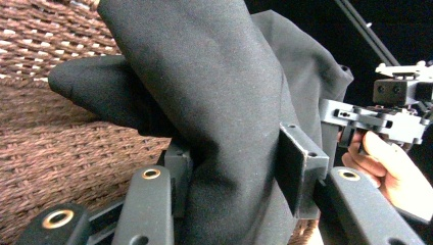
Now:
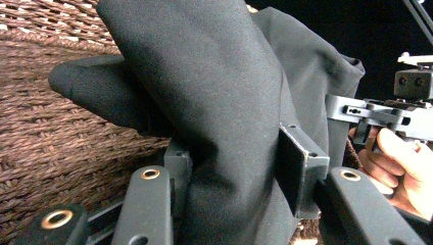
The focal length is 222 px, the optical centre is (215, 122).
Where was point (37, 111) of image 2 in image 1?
[11, 149]
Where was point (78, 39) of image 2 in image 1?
hidden
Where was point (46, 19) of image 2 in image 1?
[21, 66]
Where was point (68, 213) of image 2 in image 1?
on the gripper
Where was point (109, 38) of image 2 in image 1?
hidden
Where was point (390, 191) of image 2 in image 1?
hidden
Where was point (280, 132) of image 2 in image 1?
on the gripper
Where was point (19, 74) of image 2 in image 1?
out of view
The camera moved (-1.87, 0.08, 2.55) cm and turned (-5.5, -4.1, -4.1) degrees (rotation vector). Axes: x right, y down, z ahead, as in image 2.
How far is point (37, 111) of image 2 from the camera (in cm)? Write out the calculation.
Same point in image 1: (11, 149)
Lens distortion: small
Corrected for the turn = (11, 149) rotated by (5.5, 4.1, 4.1) degrees = (39, 113)
Shift in x = 39 - 37 = 2 px, too small to triangulate
Estimated depth ≈ 17.1 cm
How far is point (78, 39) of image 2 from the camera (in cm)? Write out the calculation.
Same point in image 1: hidden, so can't triangulate
Estimated depth ≈ 20.6 cm
